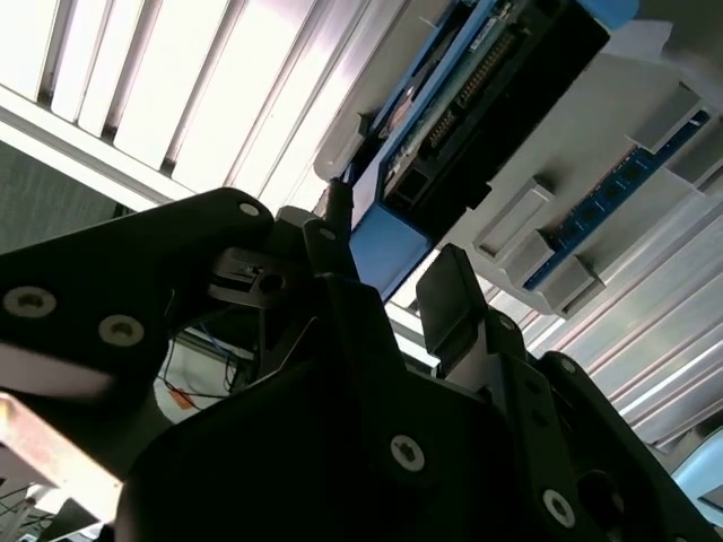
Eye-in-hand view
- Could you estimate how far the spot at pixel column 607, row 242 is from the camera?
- Approx. 0.298 m
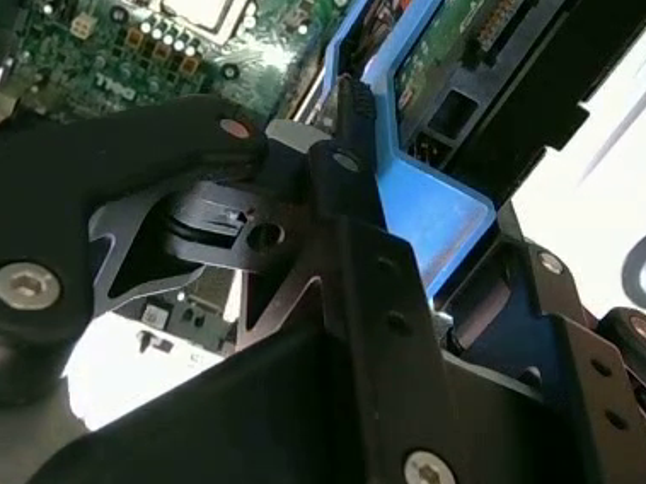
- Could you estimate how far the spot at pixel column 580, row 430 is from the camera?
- Approx. 0.084 m
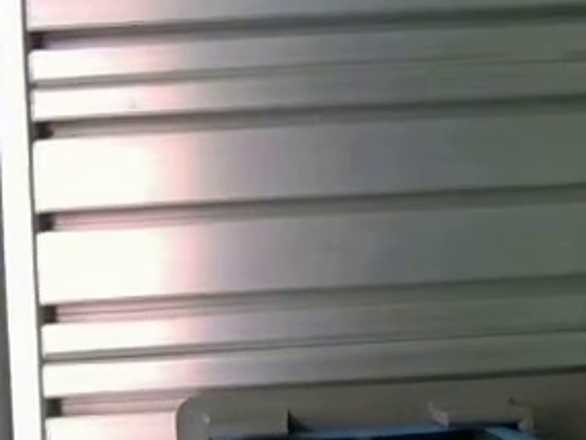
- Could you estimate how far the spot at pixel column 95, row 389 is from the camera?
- Approx. 0.344 m
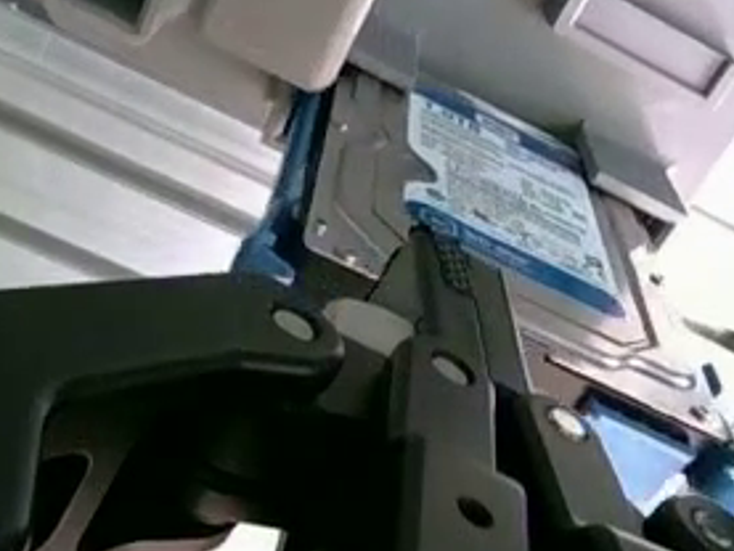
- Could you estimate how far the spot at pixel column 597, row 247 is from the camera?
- Approx. 0.276 m
